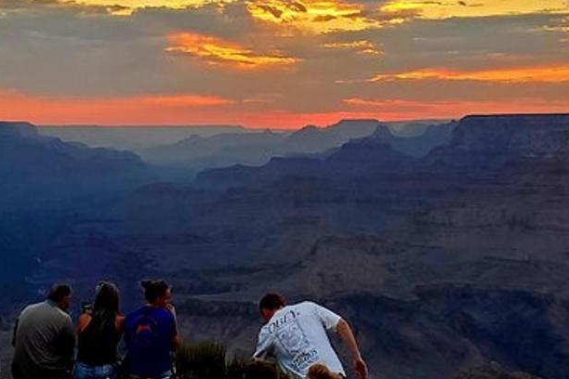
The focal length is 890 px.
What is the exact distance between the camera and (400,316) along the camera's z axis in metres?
77.6

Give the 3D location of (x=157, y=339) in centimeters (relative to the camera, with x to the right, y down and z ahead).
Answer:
(-146, 174, 1046)

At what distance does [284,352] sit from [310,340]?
290mm

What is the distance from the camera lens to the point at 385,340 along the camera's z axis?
7338 cm

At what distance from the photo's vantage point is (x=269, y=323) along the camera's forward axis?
8.44m

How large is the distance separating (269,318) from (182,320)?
6803 cm

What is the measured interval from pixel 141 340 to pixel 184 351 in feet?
2.60

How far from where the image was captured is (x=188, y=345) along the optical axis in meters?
11.3

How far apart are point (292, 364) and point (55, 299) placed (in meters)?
4.12

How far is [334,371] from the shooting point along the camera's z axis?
804 cm

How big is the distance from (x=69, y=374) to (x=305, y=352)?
4.03 meters

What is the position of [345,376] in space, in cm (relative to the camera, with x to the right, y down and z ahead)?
(45, 137, 659)

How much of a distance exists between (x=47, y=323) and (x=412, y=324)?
224ft

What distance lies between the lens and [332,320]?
830 centimetres

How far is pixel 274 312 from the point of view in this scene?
28.8 ft

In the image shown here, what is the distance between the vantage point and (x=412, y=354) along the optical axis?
236 ft

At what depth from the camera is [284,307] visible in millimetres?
8633

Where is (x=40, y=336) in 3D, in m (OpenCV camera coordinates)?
(-2.91, 1.76, 10.83)
